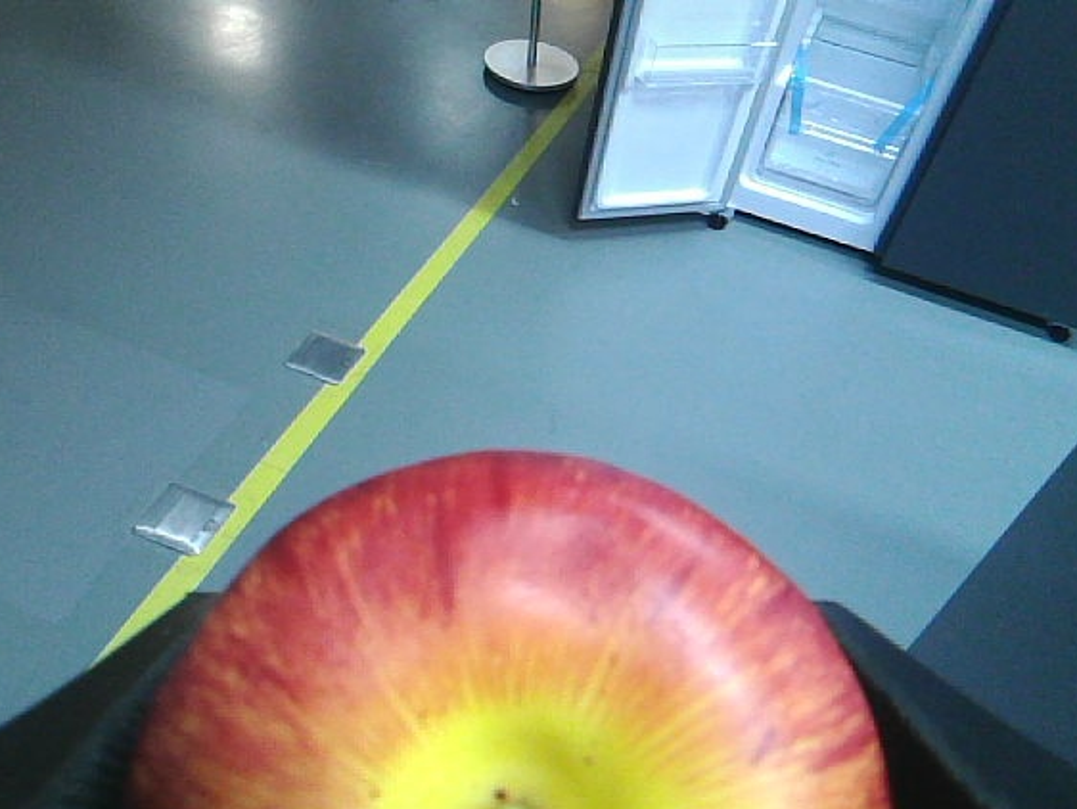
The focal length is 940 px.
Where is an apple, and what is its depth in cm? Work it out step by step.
Pixel: (506, 685)
Edge pixels: (165, 685), (857, 685)
Apparent size = 857 - 165 = 692 px
Physical size: about 6.7 cm
Distance = focal length * physical size / apparent size = 940 * 6.7 / 692 = 9.1 cm
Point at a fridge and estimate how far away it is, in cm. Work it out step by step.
Pixel: (792, 114)
Edge pixels: (599, 89), (935, 126)
Apparent size = sqrt((935 - 599)^2 + (126 - 89)^2) = 338 px
Physical size: about 74.3 cm
Distance = focal length * physical size / apparent size = 940 * 74.3 / 338 = 206.6 cm
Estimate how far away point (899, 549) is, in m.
1.670
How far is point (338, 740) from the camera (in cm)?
8.4
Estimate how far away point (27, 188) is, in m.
2.119
